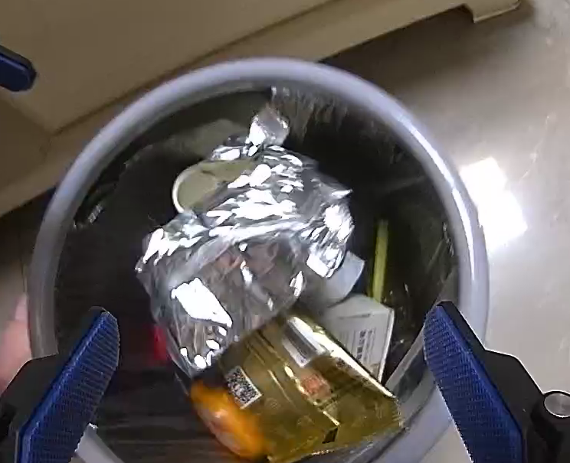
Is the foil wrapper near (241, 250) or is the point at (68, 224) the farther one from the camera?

point at (68, 224)

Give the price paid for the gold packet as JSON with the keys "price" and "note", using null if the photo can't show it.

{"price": null, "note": "The price paid can't be told from the photo."}

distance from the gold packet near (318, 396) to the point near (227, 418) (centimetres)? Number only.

5.5

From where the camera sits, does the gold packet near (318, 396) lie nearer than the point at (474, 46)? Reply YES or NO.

YES

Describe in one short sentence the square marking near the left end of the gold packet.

It is a black-and-white QR code.

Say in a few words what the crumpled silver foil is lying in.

A round trash bin with a dark liner

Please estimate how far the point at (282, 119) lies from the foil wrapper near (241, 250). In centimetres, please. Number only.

8.7

